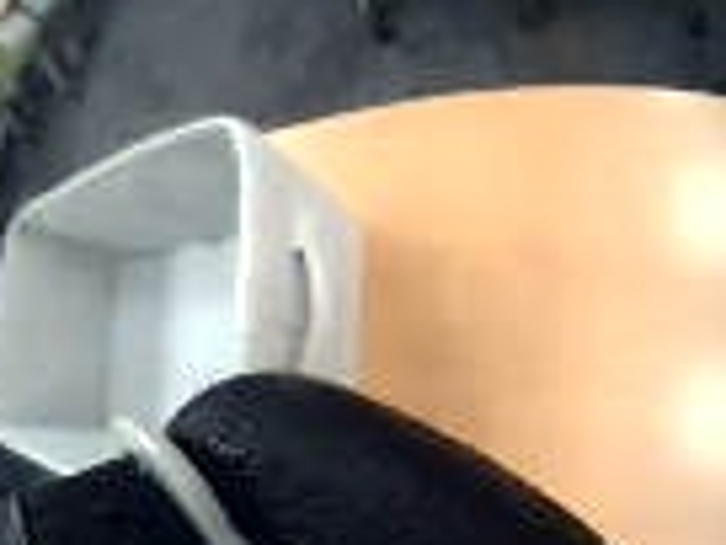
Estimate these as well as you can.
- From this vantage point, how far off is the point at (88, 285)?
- 0.403 metres
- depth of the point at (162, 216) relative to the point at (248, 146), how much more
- 0.124 metres
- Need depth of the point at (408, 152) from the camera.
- 0.361 metres
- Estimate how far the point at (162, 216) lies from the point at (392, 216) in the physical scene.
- 0.197 metres
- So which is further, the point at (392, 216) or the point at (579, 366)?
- The point at (392, 216)
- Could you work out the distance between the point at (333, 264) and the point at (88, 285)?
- 0.307 metres
